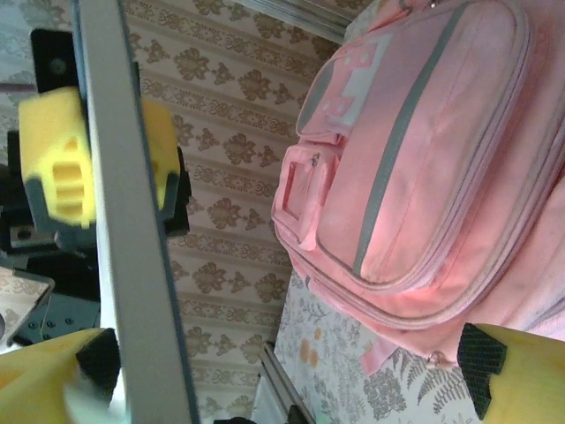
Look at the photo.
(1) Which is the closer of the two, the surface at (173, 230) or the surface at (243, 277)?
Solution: surface at (173, 230)
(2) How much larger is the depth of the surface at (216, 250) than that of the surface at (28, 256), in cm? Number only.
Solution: 55.2
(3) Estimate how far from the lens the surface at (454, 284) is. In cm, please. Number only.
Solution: 21.1
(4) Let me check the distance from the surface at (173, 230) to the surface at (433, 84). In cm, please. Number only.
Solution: 19.4
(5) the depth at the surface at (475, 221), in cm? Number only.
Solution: 20.5
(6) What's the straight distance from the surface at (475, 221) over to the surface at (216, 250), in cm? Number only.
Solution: 59.6
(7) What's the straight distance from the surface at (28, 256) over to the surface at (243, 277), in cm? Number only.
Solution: 58.7
